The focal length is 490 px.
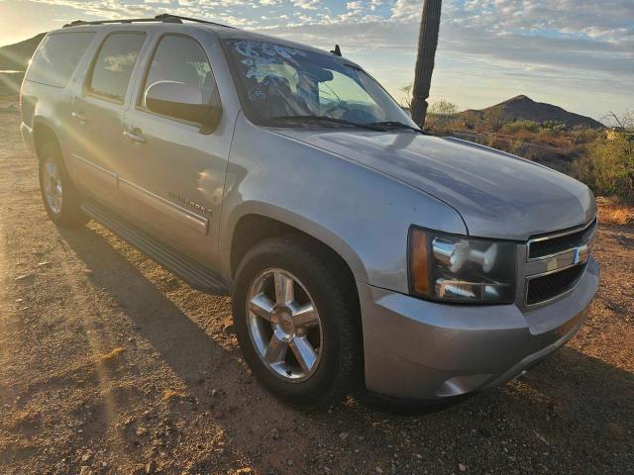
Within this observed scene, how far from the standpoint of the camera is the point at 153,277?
13.2 ft

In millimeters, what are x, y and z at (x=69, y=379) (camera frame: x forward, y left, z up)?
(2637, 1333, -767)

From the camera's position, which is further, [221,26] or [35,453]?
[221,26]

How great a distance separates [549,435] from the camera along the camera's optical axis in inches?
96.4

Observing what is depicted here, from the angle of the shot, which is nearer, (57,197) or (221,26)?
(221,26)

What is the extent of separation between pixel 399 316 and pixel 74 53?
4168mm

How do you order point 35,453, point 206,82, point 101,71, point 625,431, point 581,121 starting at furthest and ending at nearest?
point 581,121
point 101,71
point 206,82
point 625,431
point 35,453

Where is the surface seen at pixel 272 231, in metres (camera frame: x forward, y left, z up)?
(2.58, 0.23, 0.03)

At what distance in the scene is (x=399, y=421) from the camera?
2.49 m

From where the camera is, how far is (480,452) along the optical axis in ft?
7.57

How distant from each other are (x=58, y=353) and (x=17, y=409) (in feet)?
1.68

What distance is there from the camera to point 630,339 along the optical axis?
347cm

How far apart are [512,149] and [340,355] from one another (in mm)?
14614

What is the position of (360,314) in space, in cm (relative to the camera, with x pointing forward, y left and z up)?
(212, -19, -33)

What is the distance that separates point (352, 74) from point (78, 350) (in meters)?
2.72

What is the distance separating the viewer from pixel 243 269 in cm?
257

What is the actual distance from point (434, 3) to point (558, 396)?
6438 millimetres

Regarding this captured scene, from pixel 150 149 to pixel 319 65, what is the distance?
1.31 m

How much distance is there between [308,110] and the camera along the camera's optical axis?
118 inches

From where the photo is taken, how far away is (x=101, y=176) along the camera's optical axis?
3896mm

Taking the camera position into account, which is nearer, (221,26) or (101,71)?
(221,26)

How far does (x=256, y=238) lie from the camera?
268cm

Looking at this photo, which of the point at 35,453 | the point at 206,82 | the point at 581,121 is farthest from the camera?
the point at 581,121
